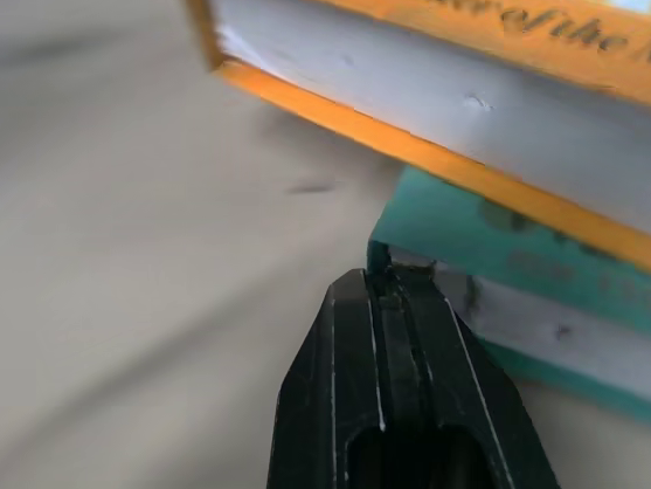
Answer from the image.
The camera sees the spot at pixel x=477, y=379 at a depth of 6.3 cm.
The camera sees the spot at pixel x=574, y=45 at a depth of 6.7 cm.
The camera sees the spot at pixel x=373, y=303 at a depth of 8.0 cm.
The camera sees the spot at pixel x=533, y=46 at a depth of 6.9 cm.
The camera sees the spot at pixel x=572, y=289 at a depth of 7.9 cm.
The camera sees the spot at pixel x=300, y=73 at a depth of 10.5 cm.
